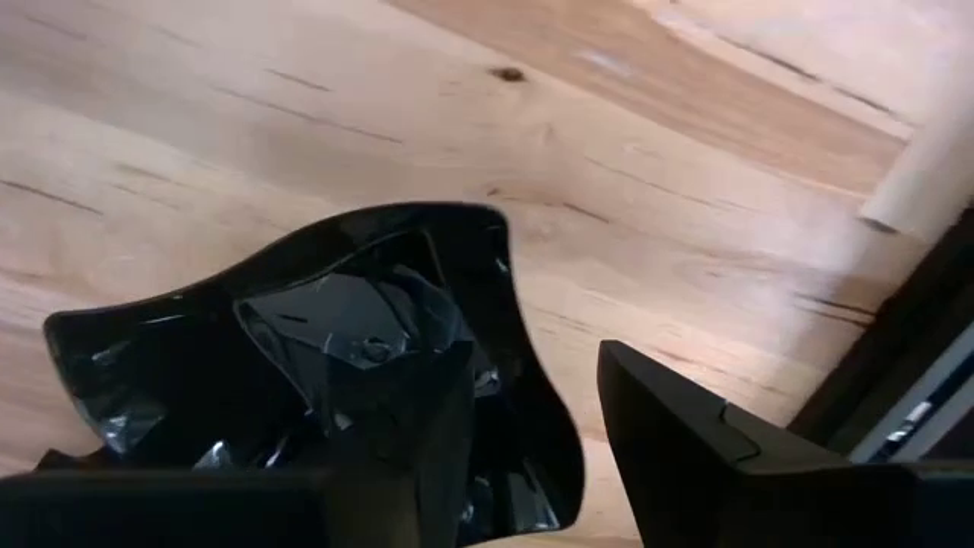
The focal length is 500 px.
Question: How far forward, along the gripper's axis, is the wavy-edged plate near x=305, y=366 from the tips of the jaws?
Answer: about 0.5 cm

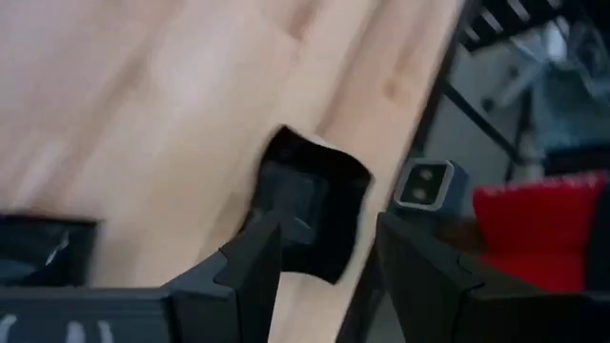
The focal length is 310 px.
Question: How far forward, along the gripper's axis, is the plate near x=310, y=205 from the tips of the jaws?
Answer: about 11.8 cm

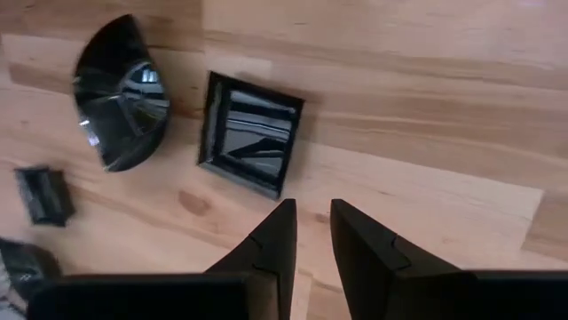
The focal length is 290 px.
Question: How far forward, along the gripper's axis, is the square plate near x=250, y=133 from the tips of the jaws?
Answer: about 7.3 cm

